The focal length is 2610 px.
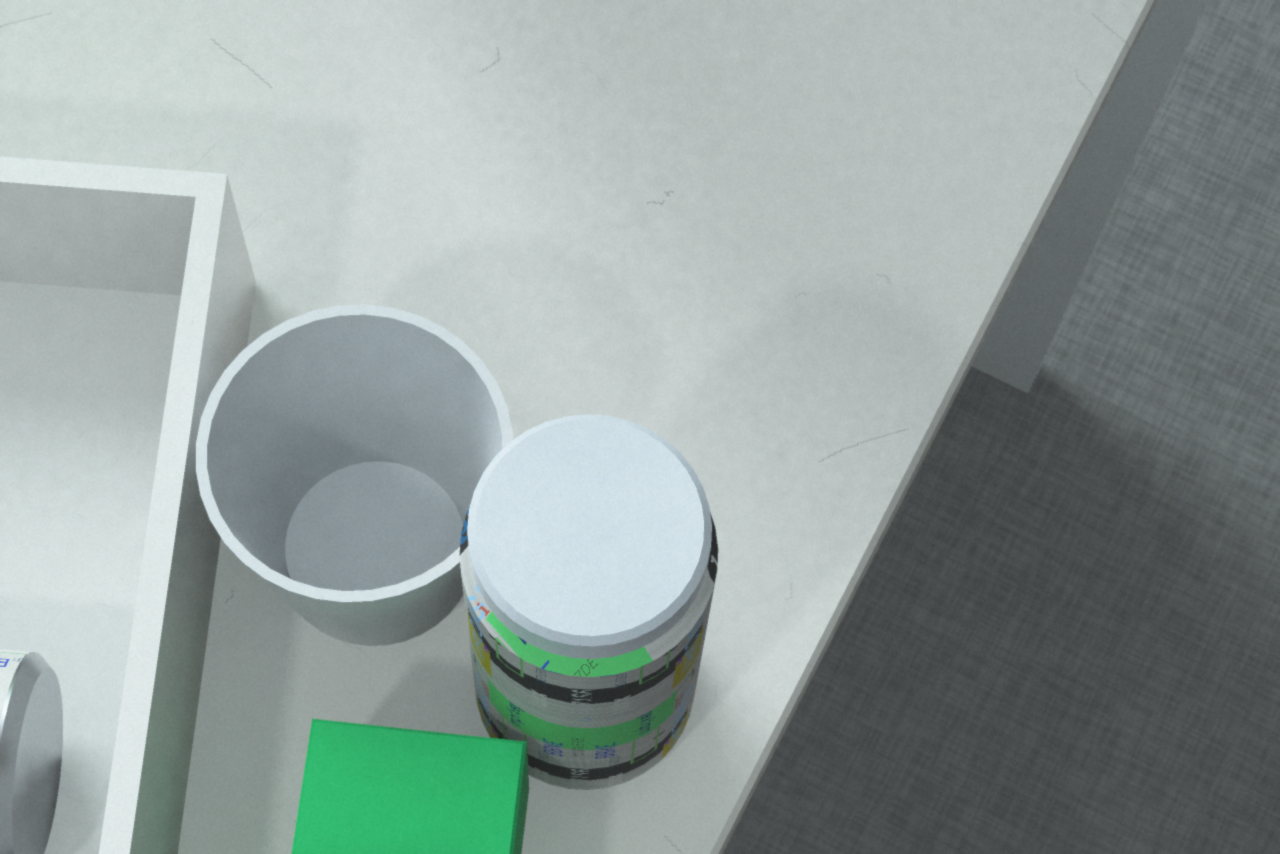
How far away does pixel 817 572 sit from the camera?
0.781 metres

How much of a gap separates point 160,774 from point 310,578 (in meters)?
0.088

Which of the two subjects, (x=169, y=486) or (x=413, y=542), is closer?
(x=169, y=486)

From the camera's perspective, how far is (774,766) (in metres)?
1.473

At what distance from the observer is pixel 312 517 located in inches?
30.67

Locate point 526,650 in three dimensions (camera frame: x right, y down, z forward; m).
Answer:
(-0.028, 0.055, 0.636)

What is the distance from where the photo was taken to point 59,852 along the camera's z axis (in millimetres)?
742

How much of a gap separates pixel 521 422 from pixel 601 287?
51 mm

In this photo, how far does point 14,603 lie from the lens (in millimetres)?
768

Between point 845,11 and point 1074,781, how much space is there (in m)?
0.731

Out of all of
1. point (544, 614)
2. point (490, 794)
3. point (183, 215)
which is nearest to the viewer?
point (544, 614)

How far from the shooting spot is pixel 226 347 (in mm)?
763

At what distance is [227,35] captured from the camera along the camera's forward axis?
841mm

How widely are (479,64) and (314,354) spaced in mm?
154

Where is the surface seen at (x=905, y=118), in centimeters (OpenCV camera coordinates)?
(8.5, -9.9, 83.7)

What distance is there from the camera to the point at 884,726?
1483 millimetres

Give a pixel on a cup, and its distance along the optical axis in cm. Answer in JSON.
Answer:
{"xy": [352, 466], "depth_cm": 78.5}

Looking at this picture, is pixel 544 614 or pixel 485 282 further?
pixel 485 282
